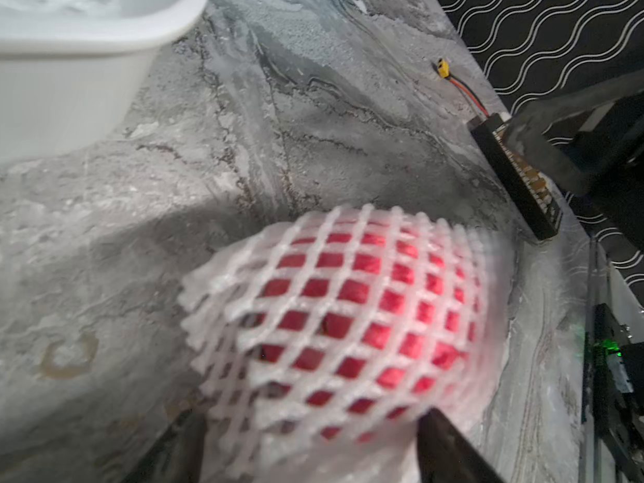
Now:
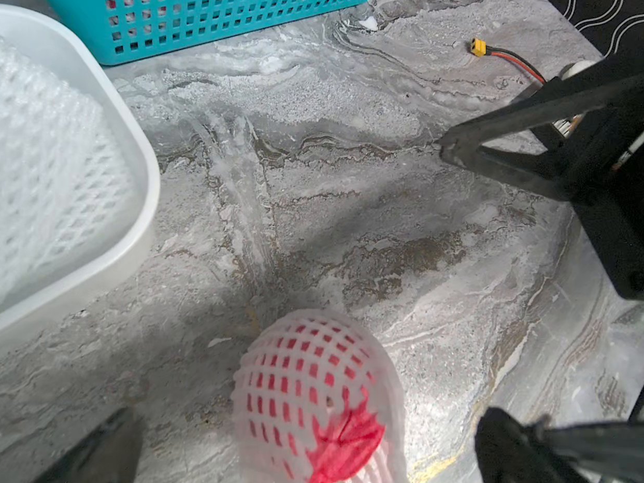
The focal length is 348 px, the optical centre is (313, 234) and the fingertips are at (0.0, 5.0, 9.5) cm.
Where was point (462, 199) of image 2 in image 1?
[447, 191]
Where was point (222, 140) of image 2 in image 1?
[220, 35]
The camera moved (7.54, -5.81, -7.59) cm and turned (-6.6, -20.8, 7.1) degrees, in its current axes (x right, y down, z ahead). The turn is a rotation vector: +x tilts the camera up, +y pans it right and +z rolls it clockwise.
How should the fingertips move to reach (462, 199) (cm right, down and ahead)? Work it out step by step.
Match in image 1: (447, 191)
Lens distortion: small
Corrected for the turn = (447, 191) rotated by (6.6, 20.8, -7.1) degrees = (620, 102)
Shift in x = 620 - 462 = 158 px
Pixels from centre = 620 - 313 = 307 px
Depth = (focal length * move right - pixels from centre * move ahead) / shift = (348 * 7.54 - 307 * (-7.59)) / 158 = (2623.92 - (-2330.13)) / 158 = 4954.05 / 158 = 31.4 cm
Right of the camera = (x - centre x) * depth / focal length = (462 - 313) * 31.4 / 348 = 13.4 cm
Down from the camera = (y - centre y) * depth / focal length = (199 - 234) * 31.4 / 348 = -3.2 cm
Offset = (right, down, depth) - fingertips = (13.4, -3.2, 31.4) - (0.0, 5.0, 9.5) = (13.4, -8.2, 21.9) cm
If I closed now, would that point be between the fingertips? no
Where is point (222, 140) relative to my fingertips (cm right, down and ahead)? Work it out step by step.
Match in image 1: (220, 35)
Lens distortion: small
Corrected for the turn = (220, 35) rotated by (6.6, 20.8, -7.1) degrees = (319, -6)
Shift in y = -6 - 140 = -146 px
Pixels from centre = -6 - 234 = -240 px
Depth = (focal length * move down - pixels from centre * move ahead) / shift = (348 * (-5.81) - (-240) * (-7.59)) / (-146) = (-2021.88 - 1821.6) / (-146) = -3843.48 / (-146) = 26.3 cm
Right of the camera ~ -6.9 cm
Down from the camera ~ -6.7 cm
Offset = (right, down, depth) - fingertips = (-6.9, -6.7, 26.3) - (0.0, 5.0, 9.5) = (-6.9, -11.7, 16.8) cm
If I closed now, would that point be between the fingertips? no
